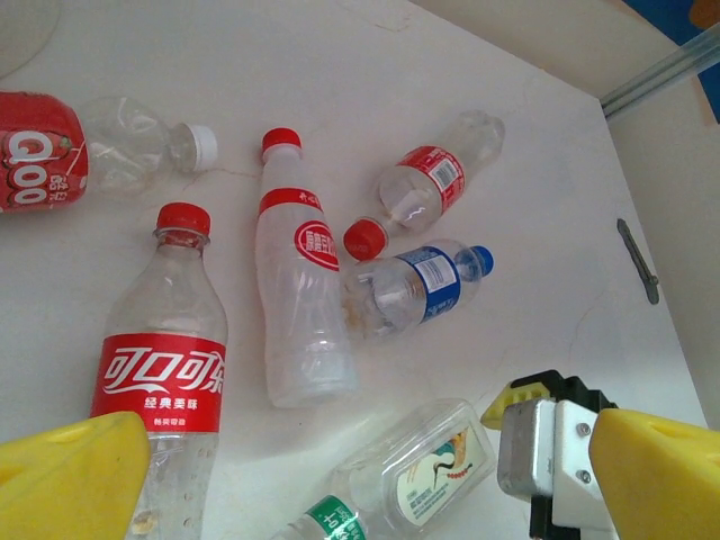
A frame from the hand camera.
depth of the red cap at (363, 239)
[cm]

~33.2 centimetres

Next, the distance between the red cap at (363, 239) and the red-labelled cola bottle at (159, 377). [cm]

~17.4 centimetres

What depth would a depth sensor at the camera report for the point at (234, 422)? [cm]

~27.8 centimetres

By what amount is the point at (266, 17) deeper than the red-labelled cola bottle at (159, 377)? [cm]

~19.4 centimetres

Find the distance between the point at (254, 151) and the camera. [cm]

~35.0 centimetres

